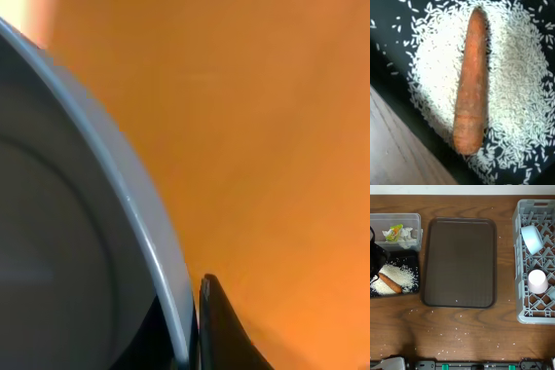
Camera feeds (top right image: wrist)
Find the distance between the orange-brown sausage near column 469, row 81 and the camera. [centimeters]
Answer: roughly 28 centimeters
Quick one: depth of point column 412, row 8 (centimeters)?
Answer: roughly 29 centimeters
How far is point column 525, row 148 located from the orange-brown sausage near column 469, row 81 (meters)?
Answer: roughly 0.09 meters
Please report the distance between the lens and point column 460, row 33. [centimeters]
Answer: roughly 30 centimeters
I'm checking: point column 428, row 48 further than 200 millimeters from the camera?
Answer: yes
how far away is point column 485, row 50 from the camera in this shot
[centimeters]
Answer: roughly 29 centimeters
